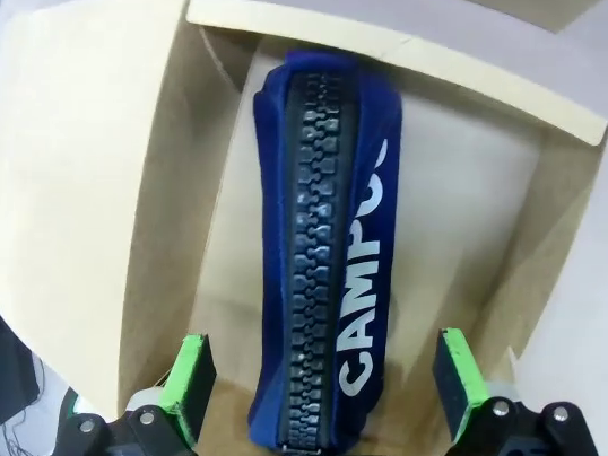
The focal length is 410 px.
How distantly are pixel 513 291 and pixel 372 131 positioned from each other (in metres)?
0.108

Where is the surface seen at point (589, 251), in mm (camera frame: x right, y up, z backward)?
(178, -13, -210)

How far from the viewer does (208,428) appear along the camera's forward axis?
0.230 m

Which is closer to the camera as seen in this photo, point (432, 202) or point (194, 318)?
point (432, 202)

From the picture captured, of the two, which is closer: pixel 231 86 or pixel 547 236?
pixel 547 236

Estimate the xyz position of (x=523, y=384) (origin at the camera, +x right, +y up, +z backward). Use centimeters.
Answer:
(14.9, -10.5, -23.3)

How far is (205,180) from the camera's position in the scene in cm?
23.5

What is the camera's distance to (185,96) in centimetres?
18.5

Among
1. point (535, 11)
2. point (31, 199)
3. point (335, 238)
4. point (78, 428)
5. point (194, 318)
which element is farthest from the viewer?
point (194, 318)

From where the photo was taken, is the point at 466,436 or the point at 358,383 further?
the point at 358,383

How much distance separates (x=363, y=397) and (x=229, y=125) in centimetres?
18.3

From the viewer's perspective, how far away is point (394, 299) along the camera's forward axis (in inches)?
9.59

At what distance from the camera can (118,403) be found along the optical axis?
0.682ft

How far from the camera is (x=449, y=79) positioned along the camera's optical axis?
13.2 centimetres

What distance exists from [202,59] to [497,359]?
203mm

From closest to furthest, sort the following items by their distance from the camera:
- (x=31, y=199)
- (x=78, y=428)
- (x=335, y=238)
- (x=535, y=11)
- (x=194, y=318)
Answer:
(x=78, y=428), (x=335, y=238), (x=535, y=11), (x=31, y=199), (x=194, y=318)

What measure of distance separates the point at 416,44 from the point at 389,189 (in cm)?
9.9

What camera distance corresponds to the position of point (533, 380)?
0.232 metres

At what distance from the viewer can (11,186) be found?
0.753 ft

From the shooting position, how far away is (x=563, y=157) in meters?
0.169

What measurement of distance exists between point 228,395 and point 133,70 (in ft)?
0.722

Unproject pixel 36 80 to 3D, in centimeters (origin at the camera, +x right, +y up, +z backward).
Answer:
(-17.0, 9.5, -20.8)

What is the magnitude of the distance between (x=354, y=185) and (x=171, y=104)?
9.5 cm
